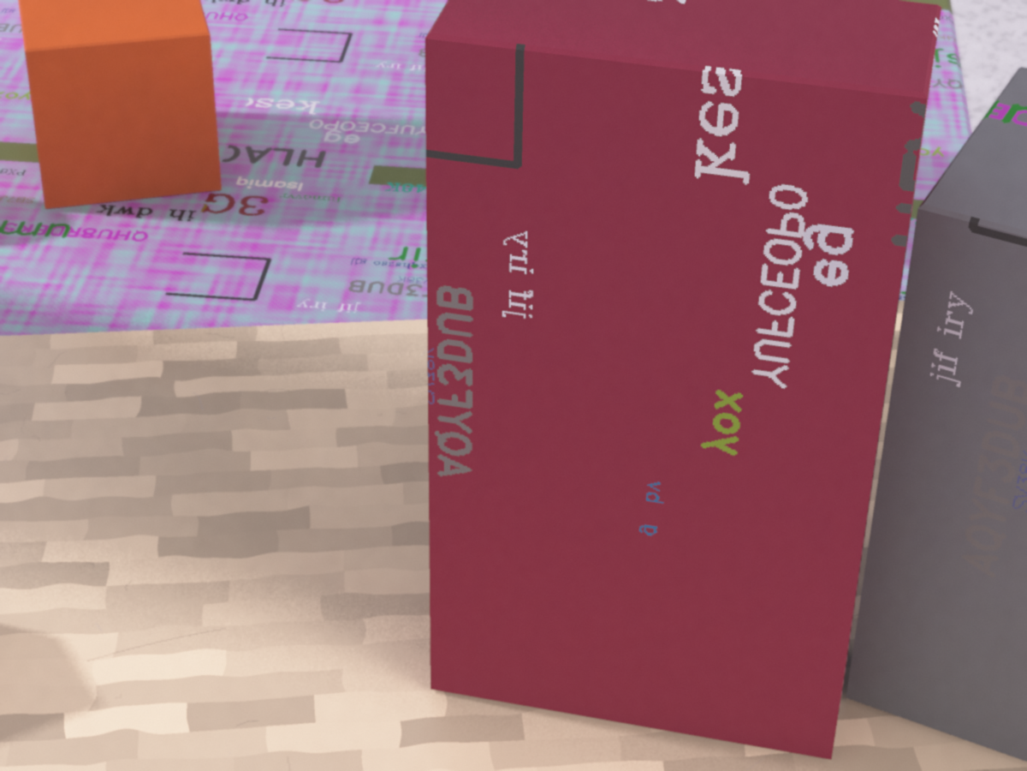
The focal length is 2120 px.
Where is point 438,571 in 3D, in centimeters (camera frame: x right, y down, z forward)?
(-1.6, 4.1, 46.2)

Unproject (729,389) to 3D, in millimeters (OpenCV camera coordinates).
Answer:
(42, 1, 417)

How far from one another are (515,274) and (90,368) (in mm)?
208

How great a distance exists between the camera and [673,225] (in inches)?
15.72

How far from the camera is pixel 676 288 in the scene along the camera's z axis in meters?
0.407

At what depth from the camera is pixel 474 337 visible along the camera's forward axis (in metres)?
0.424

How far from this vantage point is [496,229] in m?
0.409

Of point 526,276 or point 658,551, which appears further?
point 658,551

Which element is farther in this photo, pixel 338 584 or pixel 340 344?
pixel 340 344

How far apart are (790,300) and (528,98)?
63 mm

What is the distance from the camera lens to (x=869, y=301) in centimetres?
39.9

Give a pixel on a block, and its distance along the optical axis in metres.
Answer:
(121, 99), 0.641 metres

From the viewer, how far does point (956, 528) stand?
44.4 centimetres

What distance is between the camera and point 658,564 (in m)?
0.447

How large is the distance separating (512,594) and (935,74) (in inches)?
13.86

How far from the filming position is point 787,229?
39.4 centimetres

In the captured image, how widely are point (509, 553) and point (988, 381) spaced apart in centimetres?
10.7
